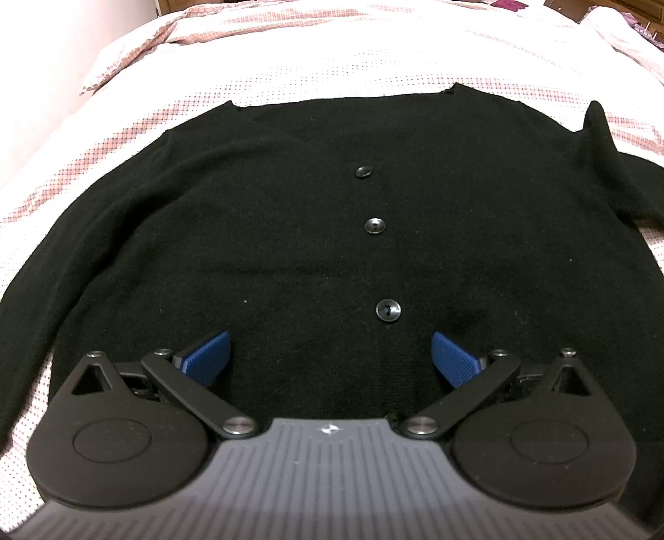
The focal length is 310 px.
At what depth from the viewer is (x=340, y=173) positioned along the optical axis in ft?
0.719

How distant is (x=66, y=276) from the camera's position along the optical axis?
0.170 m

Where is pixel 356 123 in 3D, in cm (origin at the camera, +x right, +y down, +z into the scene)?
(2.3, -13.1, 26.8)

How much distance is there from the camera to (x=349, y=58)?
380mm

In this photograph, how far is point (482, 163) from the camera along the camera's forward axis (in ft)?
0.712

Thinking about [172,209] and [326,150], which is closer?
[172,209]

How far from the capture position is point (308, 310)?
0.156 metres

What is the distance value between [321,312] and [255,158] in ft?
0.496

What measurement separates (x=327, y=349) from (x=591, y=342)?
0.492 ft

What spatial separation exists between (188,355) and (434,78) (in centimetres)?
39.4

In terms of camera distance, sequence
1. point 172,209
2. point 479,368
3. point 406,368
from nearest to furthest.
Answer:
point 479,368
point 406,368
point 172,209

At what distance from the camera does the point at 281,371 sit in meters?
0.138

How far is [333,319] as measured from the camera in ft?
0.498

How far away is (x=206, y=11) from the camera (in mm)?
722

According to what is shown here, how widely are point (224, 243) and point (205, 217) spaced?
0.032m

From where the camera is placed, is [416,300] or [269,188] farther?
[269,188]

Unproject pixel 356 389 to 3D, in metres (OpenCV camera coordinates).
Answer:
(0.011, 0.056, 0.130)

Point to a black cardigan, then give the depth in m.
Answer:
(291,233), 0.187 m
